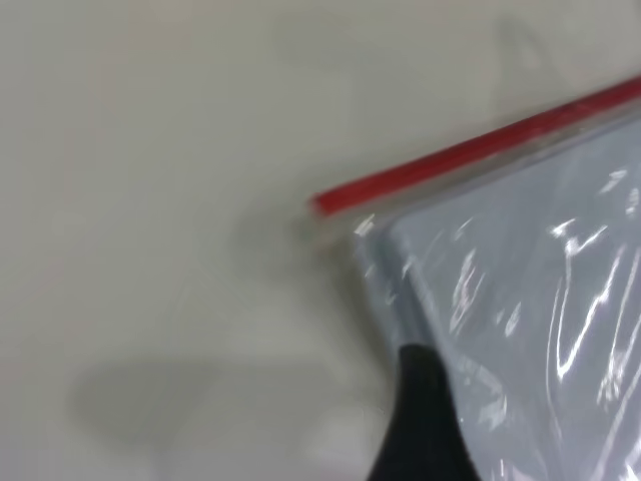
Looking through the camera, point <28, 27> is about 0.26m away.
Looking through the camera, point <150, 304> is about 0.24m away.
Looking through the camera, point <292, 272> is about 0.25m away.
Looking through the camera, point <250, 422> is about 0.24m away.
